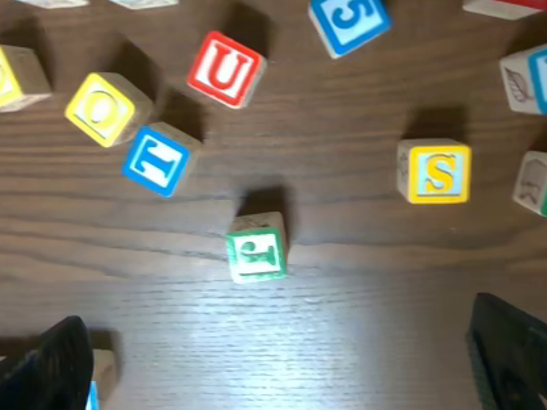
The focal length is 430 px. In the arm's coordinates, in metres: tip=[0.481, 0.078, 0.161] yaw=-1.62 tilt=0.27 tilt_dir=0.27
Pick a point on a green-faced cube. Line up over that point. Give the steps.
Green-faced cube: at (257, 238)
Going straight down, the gripper lands at: (290, 195)
Gap right in the picture ≈ -0.017 m
Gap up in the picture ≈ -0.020 m
Picture right, in the arm's axes = (cos(yaw), sin(yaw)) = (cos(-1.62), sin(-1.62)) = (-0.049, -0.999)
Picture up, in the arm's axes = (-sin(yaw), cos(yaw)) = (0.999, -0.049)
Move = gap right × picture right + gap up × picture up = -0.017 × (-0.049, -0.999) + (-0.020) × (0.999, -0.049) = (-0.019, 0.018) m
Goal = tip + move = (0.481, 0.078) + (-0.019, 0.018) = (0.462, 0.096) m
Length of the move = √((-0.019)² + 0.018²) = 0.026 m
Lined up before the move (within 0.02 m)? 0.026 ≥ 0.02, so no
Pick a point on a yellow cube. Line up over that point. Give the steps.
Yellow cube: at (1, 76)
Going straight down, the gripper lands at: (290, 195)
Gap right in the picture ≈ -0.156 m
Gap up in the picture ≈ 0.067 m
Picture right, in the arm's axes = (cos(yaw), sin(yaw)) = (cos(-1.62), sin(-1.62)) = (-0.049, -0.999)
Picture up, in the arm's axes = (-sin(yaw), cos(yaw)) = (0.999, -0.049)
Move = gap right × picture right + gap up × picture up = -0.156 × (-0.049, -0.999) + 0.067 × (0.999, -0.049) = (0.075, 0.153) m
Goal = tip + move = (0.481, 0.078) + (0.075, 0.153) = (0.556, 0.231) m
Length of the move = √(0.075² + 0.153²) = 0.170 m
Lined up before the move (within 0.02 m)? 0.170 ≥ 0.02, so no
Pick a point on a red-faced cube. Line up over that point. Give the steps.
Red-faced cube: at (230, 66)
Going straight down, the gripper lands at: (290, 195)
Gap right in the picture ≈ -0.031 m
Gap up in the picture ≈ 0.073 m
Picture right, in the arm's axes = (cos(yaw), sin(yaw)) = (cos(-1.62), sin(-1.62)) = (-0.049, -0.999)
Picture up, in the arm's axes = (-sin(yaw), cos(yaw)) = (0.999, -0.049)
Move = gap right × picture right + gap up × picture up = -0.031 × (-0.049, -0.999) + 0.073 × (0.999, -0.049) = (0.074, 0.027) m
Goal = tip + move = (0.481, 0.078) + (0.074, 0.027) = (0.555, 0.105) m
Length of the move = √(0.074² + 0.027²) = 0.079 m
Lined up before the move (within 0.02 m)? 0.079 ≥ 0.02, so no
